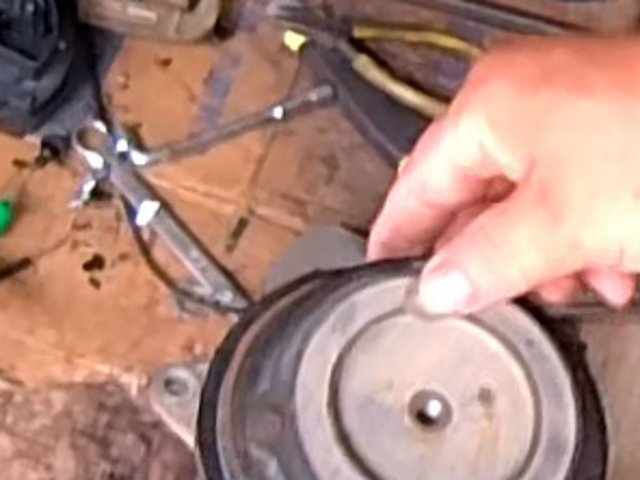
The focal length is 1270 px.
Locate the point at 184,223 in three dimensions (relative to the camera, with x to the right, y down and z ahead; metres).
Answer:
(-0.066, -0.008, 0.621)

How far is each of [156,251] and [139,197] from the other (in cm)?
2.9

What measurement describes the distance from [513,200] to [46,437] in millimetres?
288

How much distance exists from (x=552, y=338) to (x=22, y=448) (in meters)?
0.27

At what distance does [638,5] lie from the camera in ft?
2.45

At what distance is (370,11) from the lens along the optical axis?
711 mm

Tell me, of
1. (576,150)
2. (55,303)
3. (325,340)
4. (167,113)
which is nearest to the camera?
(576,150)

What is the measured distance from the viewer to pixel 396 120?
65.4cm

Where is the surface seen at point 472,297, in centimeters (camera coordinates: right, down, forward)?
(4.3, 1.6, 37.5)

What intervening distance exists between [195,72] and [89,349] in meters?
0.17

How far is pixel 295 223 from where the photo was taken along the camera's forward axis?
0.64m

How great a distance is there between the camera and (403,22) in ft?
2.33

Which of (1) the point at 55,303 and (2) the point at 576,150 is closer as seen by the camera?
(2) the point at 576,150

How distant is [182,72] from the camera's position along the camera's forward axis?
672 millimetres

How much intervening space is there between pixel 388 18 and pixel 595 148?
1.286 feet

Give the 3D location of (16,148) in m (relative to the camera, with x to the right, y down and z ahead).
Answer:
(-0.154, -0.046, 0.630)

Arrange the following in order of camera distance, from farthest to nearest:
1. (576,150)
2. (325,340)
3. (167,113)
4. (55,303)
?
(167,113)
(55,303)
(325,340)
(576,150)

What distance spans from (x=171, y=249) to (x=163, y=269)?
0.41 inches

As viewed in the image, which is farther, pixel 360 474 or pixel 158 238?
pixel 158 238

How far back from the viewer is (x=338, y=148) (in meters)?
0.66

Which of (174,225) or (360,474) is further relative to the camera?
(174,225)

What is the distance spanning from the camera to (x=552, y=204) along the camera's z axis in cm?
34.6

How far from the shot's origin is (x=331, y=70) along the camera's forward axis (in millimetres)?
663
